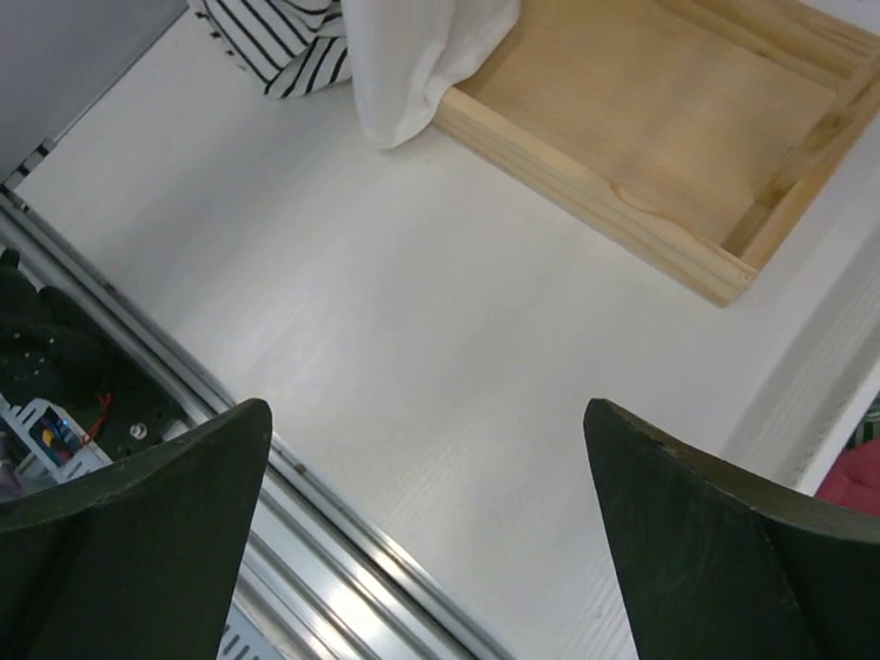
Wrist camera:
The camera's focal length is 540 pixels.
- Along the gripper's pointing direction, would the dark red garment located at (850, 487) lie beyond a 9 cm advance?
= nope
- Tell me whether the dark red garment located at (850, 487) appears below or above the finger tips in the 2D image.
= below
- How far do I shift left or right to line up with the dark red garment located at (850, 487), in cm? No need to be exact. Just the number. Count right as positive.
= 27
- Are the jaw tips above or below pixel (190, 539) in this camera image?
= above
